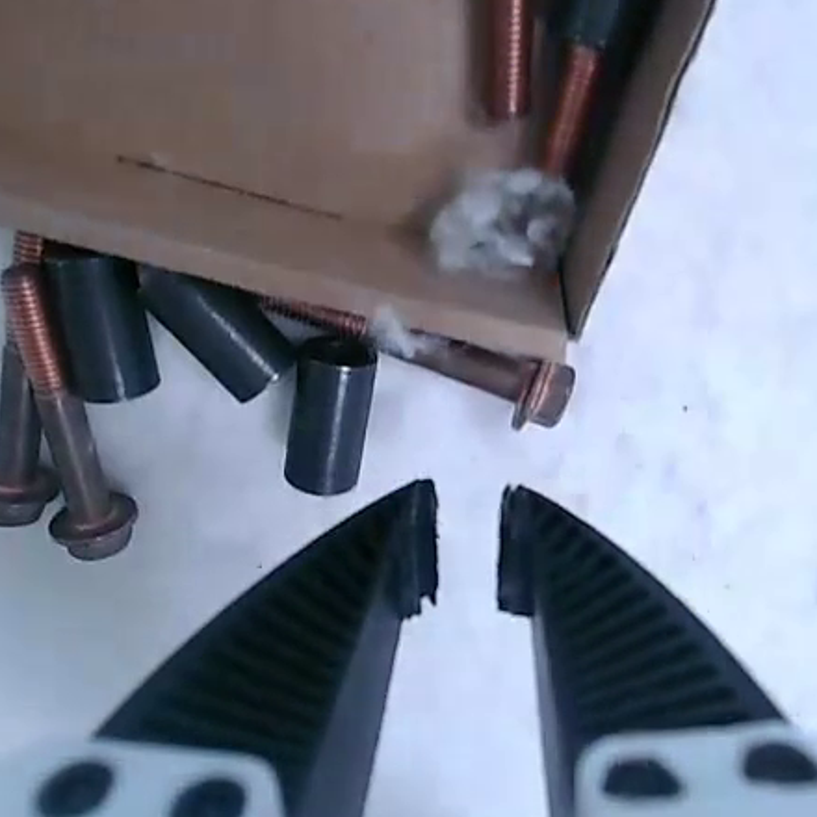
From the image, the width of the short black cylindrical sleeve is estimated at 1.6 cm.
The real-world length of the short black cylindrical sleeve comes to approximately 3.6 cm.
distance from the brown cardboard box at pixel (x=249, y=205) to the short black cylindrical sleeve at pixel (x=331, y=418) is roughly 4.7 cm
